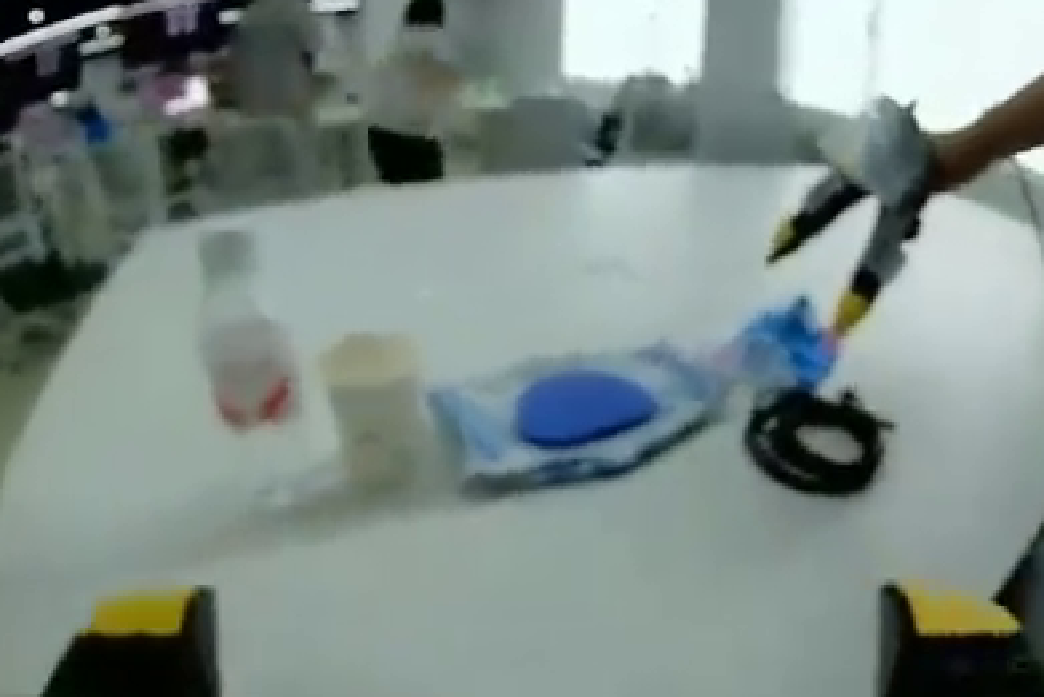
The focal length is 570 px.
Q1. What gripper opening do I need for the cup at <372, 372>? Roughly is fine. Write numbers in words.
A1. five centimetres

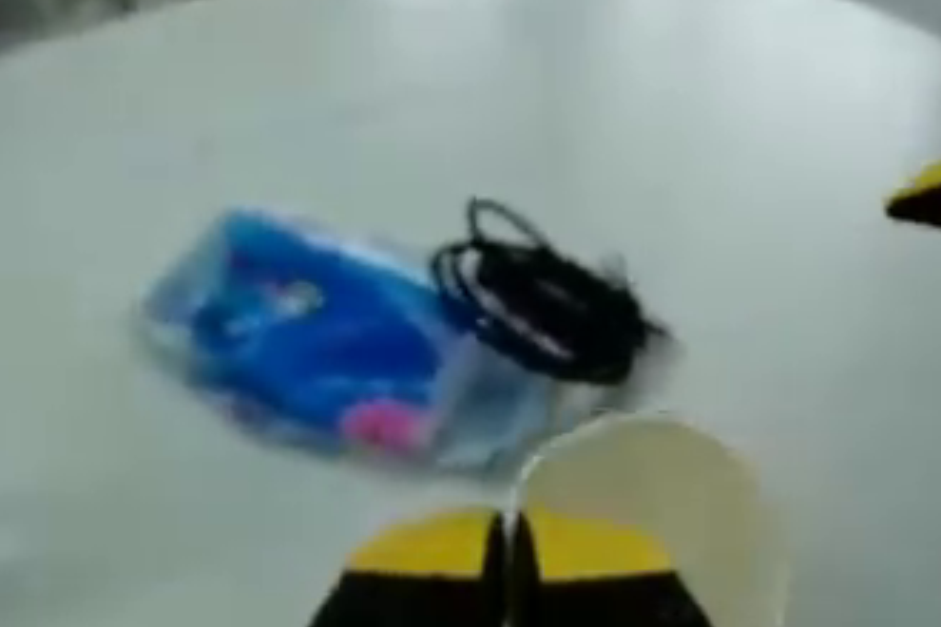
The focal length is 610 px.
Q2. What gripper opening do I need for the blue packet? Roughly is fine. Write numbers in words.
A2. nine centimetres

